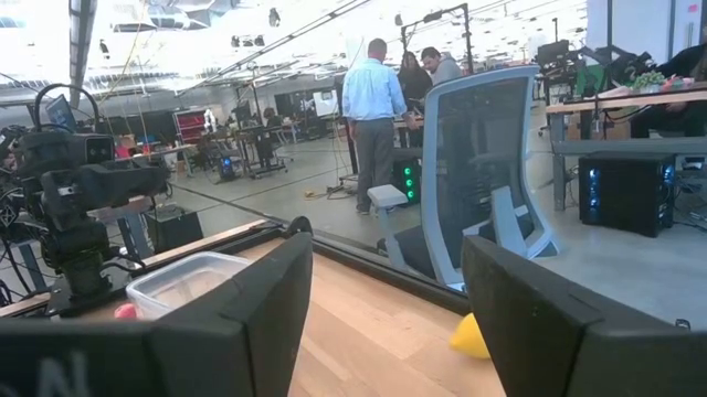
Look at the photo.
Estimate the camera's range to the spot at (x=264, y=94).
approximately 4.858 meters
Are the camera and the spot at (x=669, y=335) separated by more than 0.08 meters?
no
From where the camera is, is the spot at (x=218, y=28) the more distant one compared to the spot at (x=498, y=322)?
yes
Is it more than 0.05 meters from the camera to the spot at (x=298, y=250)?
yes
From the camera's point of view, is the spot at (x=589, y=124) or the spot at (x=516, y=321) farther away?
the spot at (x=589, y=124)
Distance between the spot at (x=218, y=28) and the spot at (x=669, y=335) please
approximately 5.307 meters
